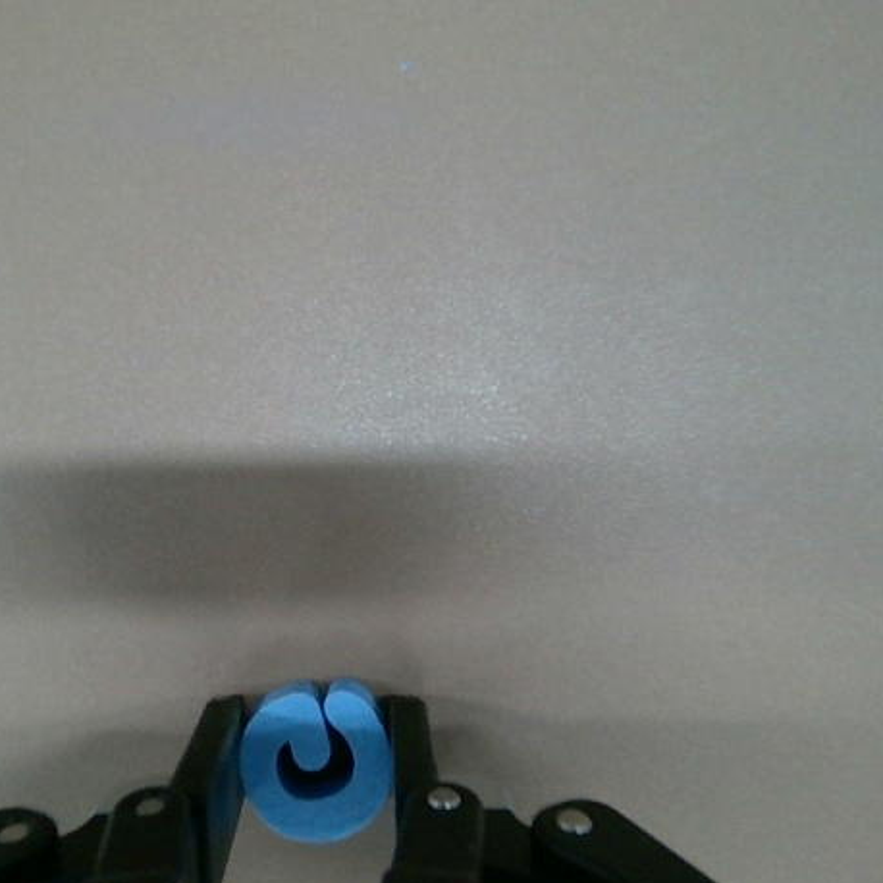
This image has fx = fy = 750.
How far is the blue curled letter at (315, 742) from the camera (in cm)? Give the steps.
Actual size ≈ 3.1 cm
Edge pixels: (312, 682), (321, 842)
Size in pixels = √((321 - 312)² + (842 - 682)²) = 160 px
Depth = focal length · actual size / size in pixels = 750 · 3.1 / 160 = 14.5 cm
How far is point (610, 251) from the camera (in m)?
0.155
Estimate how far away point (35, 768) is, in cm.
15.7
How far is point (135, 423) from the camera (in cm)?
15.7
